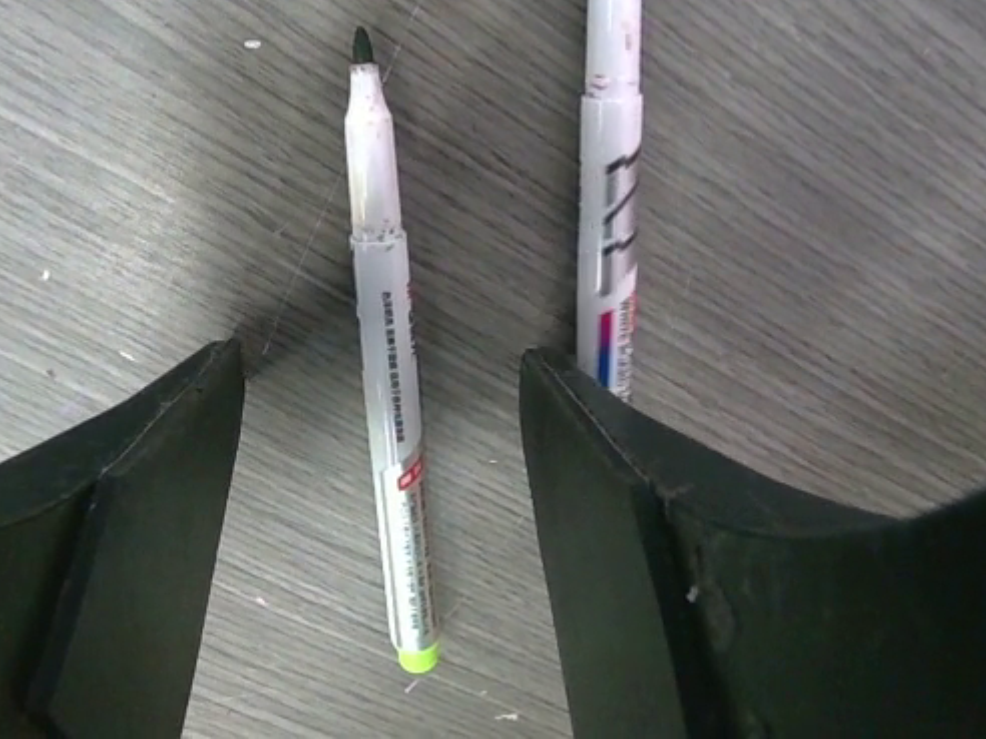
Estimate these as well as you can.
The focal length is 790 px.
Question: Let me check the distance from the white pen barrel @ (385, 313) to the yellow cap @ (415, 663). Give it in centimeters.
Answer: 8

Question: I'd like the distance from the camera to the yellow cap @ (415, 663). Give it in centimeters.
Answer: 17

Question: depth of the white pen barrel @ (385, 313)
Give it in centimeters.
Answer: 14

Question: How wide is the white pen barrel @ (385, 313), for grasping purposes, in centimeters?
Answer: 1

